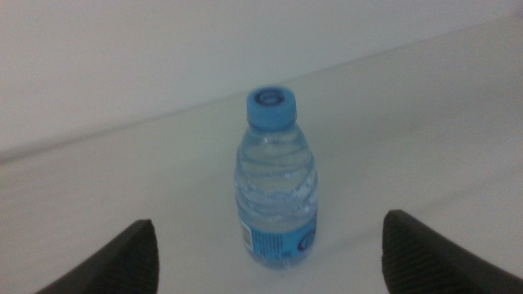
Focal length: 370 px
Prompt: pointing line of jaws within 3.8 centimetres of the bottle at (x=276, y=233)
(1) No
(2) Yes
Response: (1)

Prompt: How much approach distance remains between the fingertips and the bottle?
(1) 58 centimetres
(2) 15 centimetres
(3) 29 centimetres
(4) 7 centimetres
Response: (2)

